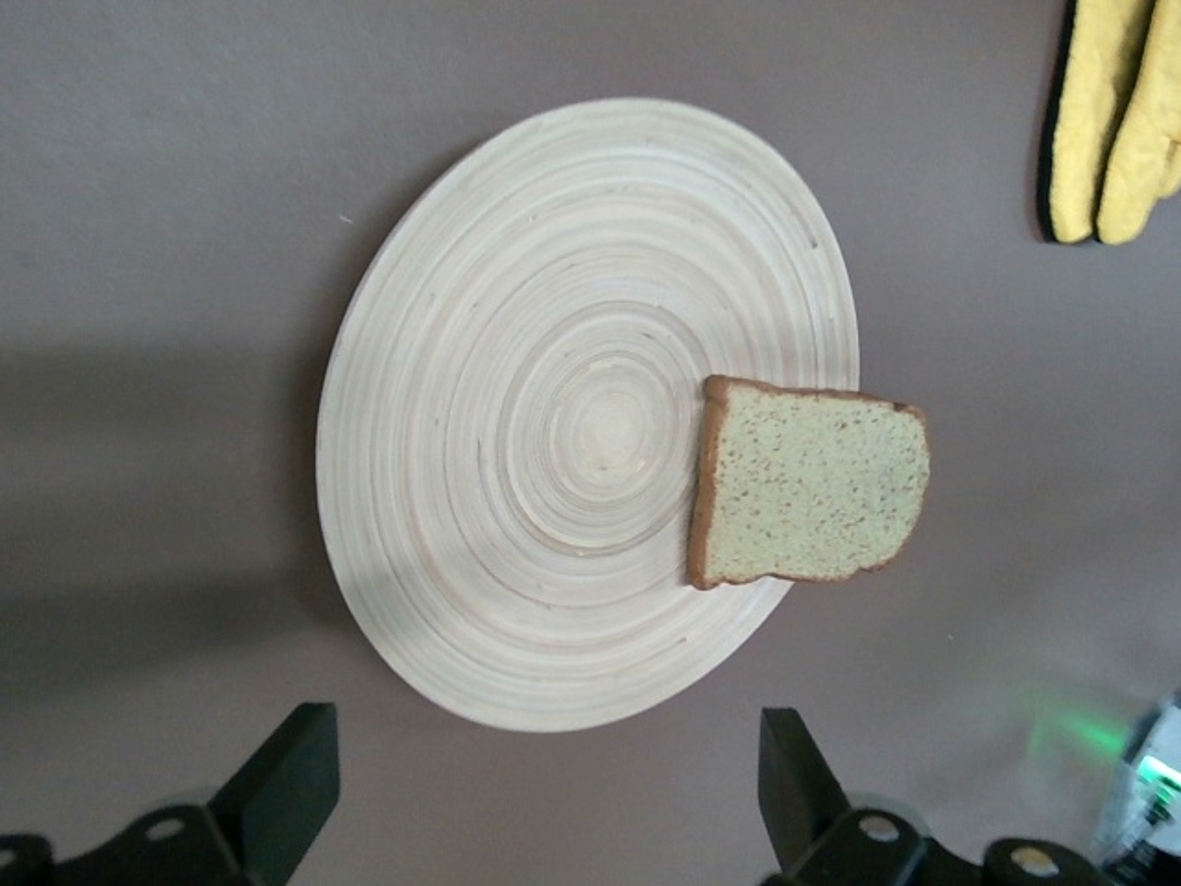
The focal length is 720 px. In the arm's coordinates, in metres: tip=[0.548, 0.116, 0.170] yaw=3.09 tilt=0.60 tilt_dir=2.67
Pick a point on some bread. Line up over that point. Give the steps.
Bread: pixel (809, 475)
Where the gripper would land: (372, 511)
Error right in the picture ~ 0.232 m
Error up in the picture ~ -0.029 m, ignoring height (the point only appears above the landing spot because of the viewpoint)
Picture right, in the arm's axes = (cos(yaw), sin(yaw)) = (cos(3.09), sin(3.09)) = (-0.999, 0.052)
Picture up, in the arm's axes = (-sin(yaw), cos(yaw)) = (-0.052, -0.999)
Move = error right * picture right + error up * picture up = 0.232 * (-0.999, 0.052) + (-0.029) * (-0.052, -0.999) = (-0.230, 0.041) m
New position = tip + move = (0.548, 0.116) + (-0.230, 0.041) = (0.318, 0.157) m
Distance to move = sqrt((-0.230)**2 + 0.041**2) = 0.234 m
Lined up already (within 0.02 m)? 0.234 >= 0.02, so no
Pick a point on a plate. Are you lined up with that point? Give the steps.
Plate: pixel (624, 250)
Where the gripper would land: (372, 511)
Error right in the picture ~ 0.130 m
Error up in the picture ~ 0.094 m
Picture right, in the arm's axes = (cos(yaw), sin(yaw)) = (cos(3.09), sin(3.09)) = (-0.999, 0.052)
Picture up, in the arm's axes = (-sin(yaw), cos(yaw)) = (-0.052, -0.999)
Move = error right * picture right + error up * picture up = 0.130 * (-0.999, 0.052) + 0.094 * (-0.052, -0.999) = (-0.135, -0.087) m
New position = tip + move = (0.548, 0.116) + (-0.135, -0.087) = (0.413, 0.029) m
Distance to move = sqrt((-0.135)**2 + (-0.087)**2) = 0.161 m
Lined up (within 0.02 m)? 0.161 >= 0.02, so no
